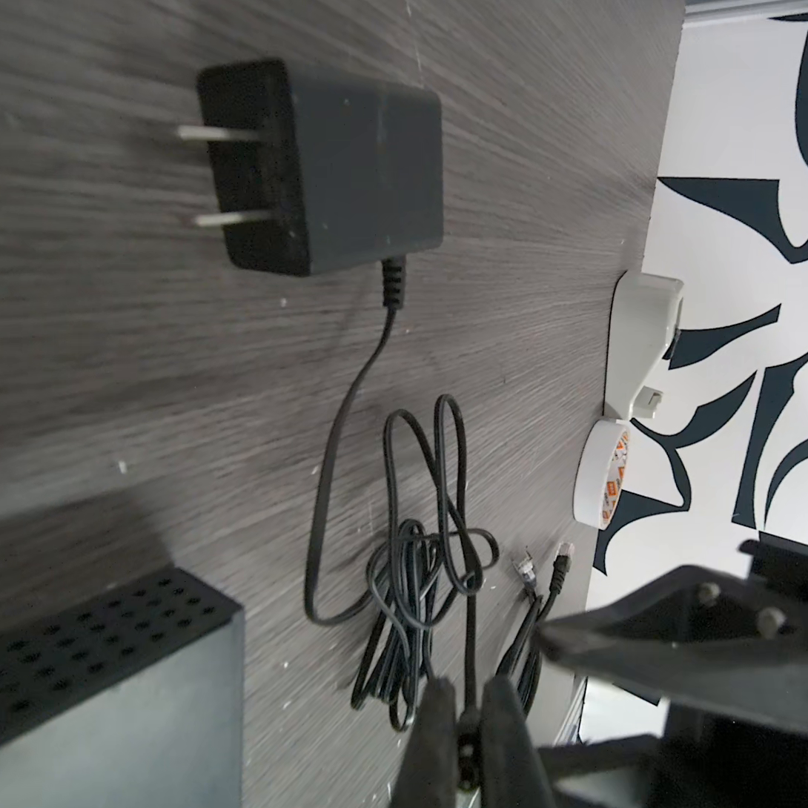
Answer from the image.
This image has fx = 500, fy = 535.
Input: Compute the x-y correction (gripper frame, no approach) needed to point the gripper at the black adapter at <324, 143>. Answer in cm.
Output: The in-plane displacement from the gripper axis to the black adapter at <324, 143> amounts to 2.5 cm to the left and 9.0 cm up.
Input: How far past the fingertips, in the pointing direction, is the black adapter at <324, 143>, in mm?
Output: Roughly 46 mm.
